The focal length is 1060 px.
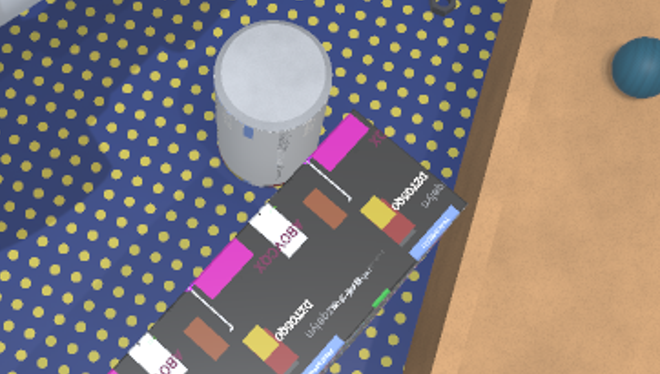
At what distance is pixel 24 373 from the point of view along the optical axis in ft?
2.140

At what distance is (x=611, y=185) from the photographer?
715mm

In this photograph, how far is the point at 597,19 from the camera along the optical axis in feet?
2.449

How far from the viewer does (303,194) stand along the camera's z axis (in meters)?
0.396

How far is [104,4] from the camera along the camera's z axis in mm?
724

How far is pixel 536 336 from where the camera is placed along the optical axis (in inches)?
26.91

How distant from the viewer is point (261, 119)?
22.90 inches
